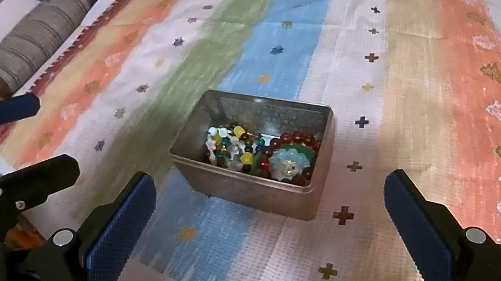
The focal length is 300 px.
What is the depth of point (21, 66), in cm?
52.0
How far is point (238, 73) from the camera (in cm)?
42.8
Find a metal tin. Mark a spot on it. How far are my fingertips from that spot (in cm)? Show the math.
Where the fingertips would meet: pixel (276, 178), depth: about 12.9 cm
Metal tin: pixel (265, 115), depth: about 32.1 cm
Forward = object depth - fingertip depth = 32.1 - 12.9 = 19.2 cm
Right of the fingertips: about -1.0 cm
Down from the fingertips: about -1.7 cm
Total distance = sqrt(forward^2 + right^2 + down^2) = sqrt(19.2^2 + (-1.0)^2 + (-1.7)^2) = 19.3 cm
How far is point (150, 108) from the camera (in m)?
0.403
